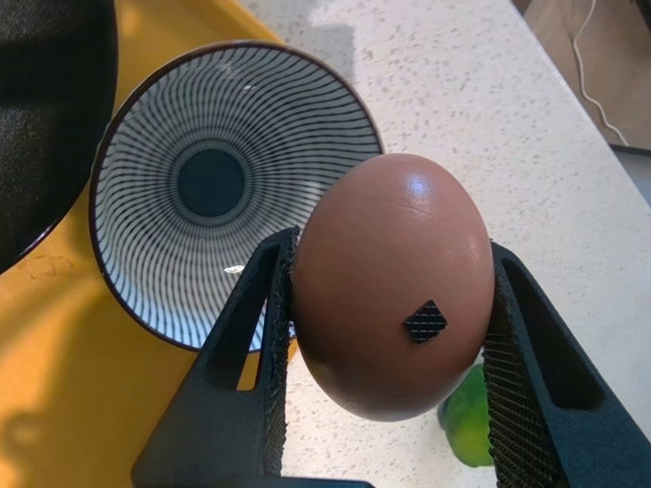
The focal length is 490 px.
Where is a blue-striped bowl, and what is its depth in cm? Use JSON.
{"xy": [215, 174], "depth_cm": 21.3}
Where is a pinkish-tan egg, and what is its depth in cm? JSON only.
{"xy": [393, 282], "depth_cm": 9.2}
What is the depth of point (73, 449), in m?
0.238
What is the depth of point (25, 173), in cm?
17.0
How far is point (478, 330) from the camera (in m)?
0.099
